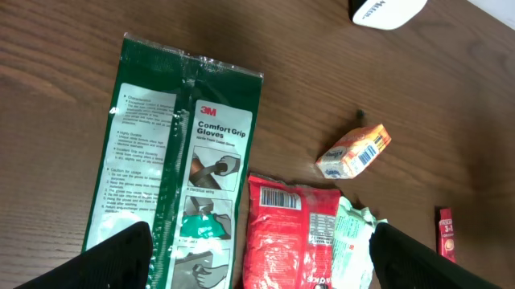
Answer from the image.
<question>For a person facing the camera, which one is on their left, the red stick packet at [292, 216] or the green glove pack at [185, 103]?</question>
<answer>the red stick packet</answer>
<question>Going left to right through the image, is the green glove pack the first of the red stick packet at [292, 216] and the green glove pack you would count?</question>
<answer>yes</answer>
